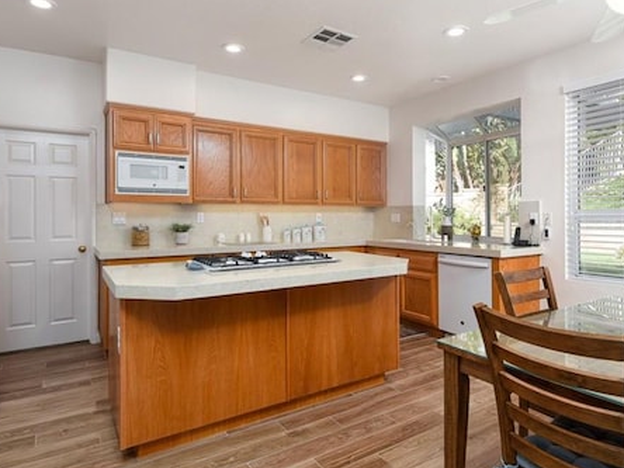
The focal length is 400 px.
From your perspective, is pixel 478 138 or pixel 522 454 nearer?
pixel 522 454

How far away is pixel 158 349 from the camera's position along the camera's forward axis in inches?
80.5

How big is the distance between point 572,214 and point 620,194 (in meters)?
0.38

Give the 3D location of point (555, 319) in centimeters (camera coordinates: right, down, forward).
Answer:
(105, 37, 174)

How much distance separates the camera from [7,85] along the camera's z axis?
3402 mm

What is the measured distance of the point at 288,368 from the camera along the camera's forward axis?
2451 millimetres

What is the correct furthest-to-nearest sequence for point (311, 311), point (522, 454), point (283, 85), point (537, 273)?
point (283, 85) > point (311, 311) > point (537, 273) > point (522, 454)

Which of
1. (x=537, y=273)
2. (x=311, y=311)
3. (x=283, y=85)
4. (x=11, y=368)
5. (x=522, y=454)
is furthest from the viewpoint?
(x=283, y=85)

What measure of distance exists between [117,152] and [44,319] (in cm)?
169

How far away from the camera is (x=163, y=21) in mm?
2884

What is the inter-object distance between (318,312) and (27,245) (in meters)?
2.83

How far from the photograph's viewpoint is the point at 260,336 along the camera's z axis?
92.2 inches

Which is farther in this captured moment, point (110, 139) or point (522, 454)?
point (110, 139)

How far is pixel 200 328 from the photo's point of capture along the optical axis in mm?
2154

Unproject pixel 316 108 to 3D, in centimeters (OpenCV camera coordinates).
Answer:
(6, -150, 473)

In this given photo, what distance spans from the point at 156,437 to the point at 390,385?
155 cm

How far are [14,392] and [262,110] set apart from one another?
3243mm

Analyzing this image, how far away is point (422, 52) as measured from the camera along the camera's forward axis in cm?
342

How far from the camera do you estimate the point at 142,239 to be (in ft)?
12.6

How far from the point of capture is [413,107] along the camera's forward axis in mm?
4829

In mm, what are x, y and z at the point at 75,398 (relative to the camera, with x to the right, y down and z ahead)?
(-1571, 1086, 2735)

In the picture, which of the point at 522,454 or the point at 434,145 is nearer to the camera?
the point at 522,454

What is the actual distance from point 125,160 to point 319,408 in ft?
8.52
